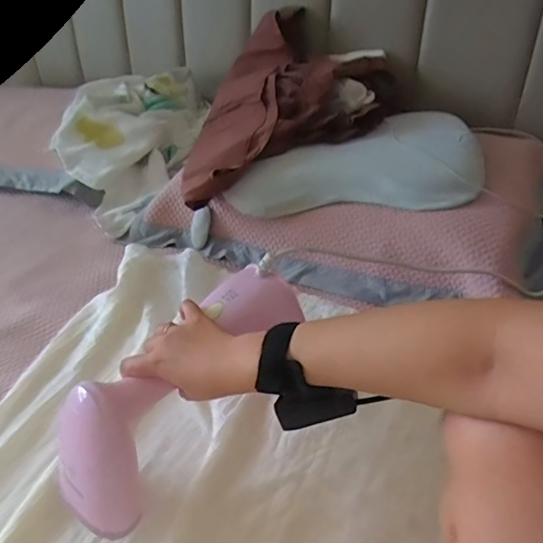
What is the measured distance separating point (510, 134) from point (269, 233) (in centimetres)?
40.2

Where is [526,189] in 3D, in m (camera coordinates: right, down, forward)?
(0.414, -0.133, 0.777)

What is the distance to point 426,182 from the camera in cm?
66.5

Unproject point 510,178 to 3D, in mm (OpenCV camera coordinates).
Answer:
(391, -152, 784)

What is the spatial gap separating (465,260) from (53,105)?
889 mm

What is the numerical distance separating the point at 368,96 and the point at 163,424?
0.567 m

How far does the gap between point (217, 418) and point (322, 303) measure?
23.0 centimetres

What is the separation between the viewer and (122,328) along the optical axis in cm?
65.7

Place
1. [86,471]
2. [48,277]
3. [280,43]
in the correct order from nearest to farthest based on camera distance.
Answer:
1. [86,471]
2. [48,277]
3. [280,43]

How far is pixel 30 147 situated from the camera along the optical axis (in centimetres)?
95.3

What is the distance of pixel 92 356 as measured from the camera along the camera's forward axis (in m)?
0.626

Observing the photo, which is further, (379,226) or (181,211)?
(181,211)

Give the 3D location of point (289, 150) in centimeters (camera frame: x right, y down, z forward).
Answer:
(2.7, -18.6, 73.5)

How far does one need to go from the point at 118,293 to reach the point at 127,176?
297 mm

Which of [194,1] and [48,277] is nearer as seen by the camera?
[48,277]

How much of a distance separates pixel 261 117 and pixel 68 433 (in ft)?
1.832

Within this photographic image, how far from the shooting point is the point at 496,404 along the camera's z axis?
287mm

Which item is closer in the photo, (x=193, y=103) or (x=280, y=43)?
(x=280, y=43)

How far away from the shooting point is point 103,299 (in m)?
0.692

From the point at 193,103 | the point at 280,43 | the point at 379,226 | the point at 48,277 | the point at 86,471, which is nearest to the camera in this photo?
the point at 86,471

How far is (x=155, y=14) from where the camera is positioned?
1.067 meters

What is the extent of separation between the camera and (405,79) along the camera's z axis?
32.82 inches

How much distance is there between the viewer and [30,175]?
961 millimetres
